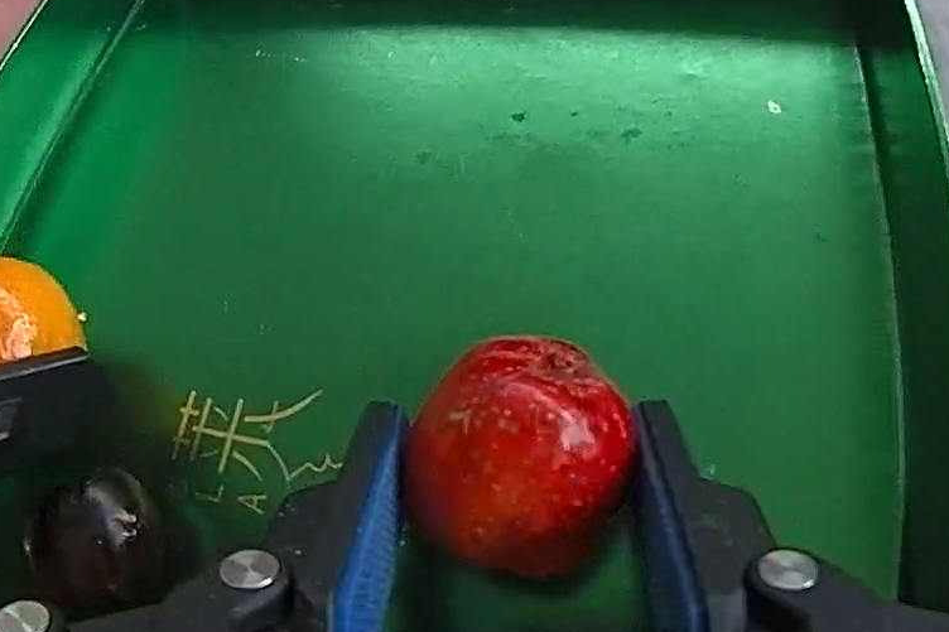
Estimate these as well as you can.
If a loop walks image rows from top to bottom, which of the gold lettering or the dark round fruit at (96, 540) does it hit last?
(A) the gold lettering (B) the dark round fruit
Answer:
B
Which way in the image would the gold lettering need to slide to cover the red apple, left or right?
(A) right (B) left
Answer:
A
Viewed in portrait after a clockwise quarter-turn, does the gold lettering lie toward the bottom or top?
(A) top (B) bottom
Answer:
A
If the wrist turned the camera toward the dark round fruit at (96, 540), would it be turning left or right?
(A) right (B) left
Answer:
B
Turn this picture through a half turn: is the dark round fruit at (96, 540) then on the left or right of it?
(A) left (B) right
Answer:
B
